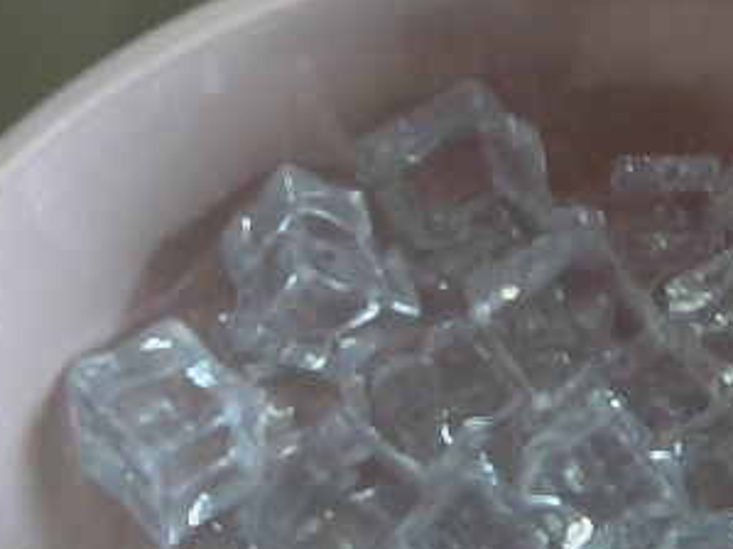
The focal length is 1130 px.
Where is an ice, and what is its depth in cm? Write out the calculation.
Position in the image: (165, 420)
Endpoints: (94, 354), (242, 501)
Size in pixels = sqrt((242 - 94)^2 + (501 - 354)^2) = 209 px
True size ≈ 3.2 cm
Depth = focal length * true size / size in pixels = 1130 * 3.2 / 209 = 17.3 cm
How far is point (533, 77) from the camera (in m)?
0.173
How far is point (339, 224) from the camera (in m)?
0.176
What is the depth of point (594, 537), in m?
0.168
